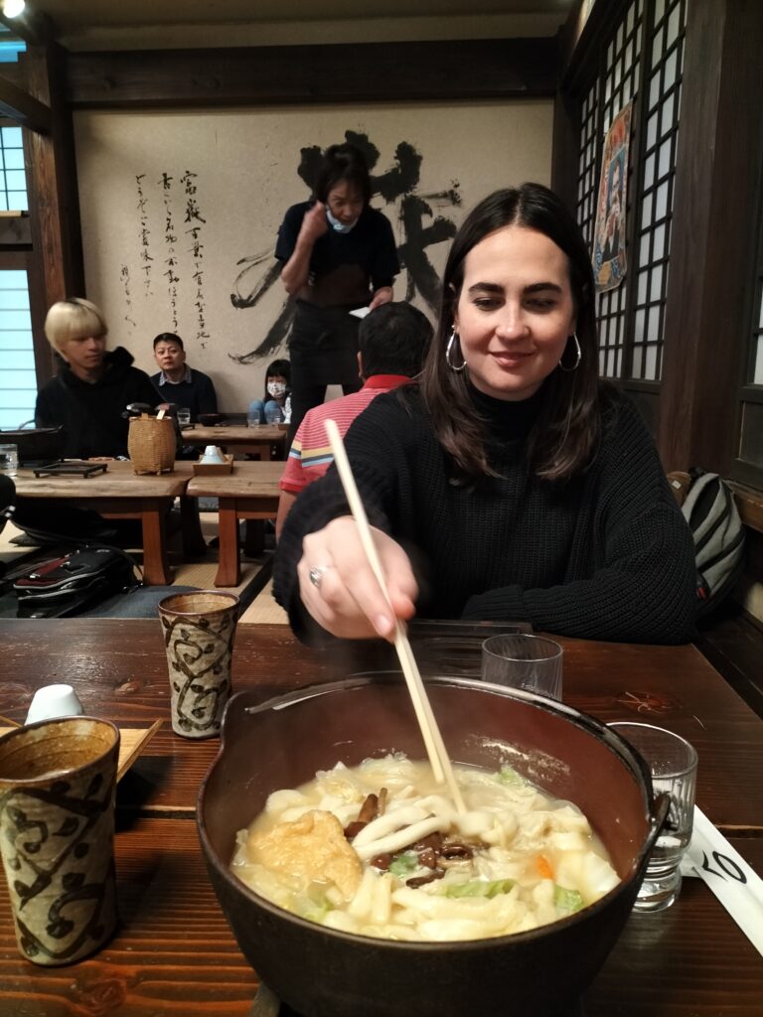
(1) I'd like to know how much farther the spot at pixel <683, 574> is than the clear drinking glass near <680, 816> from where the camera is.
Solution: approx. 12 in
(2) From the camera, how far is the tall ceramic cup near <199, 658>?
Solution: approx. 26 in
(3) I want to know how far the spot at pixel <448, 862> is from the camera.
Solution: approx. 22 in
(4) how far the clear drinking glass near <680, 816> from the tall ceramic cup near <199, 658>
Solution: approx. 13 in
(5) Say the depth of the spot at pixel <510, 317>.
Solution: approx. 35 in
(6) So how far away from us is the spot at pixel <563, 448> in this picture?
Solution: approx. 37 in
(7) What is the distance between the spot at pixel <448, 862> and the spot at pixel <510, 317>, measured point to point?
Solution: approx. 20 in
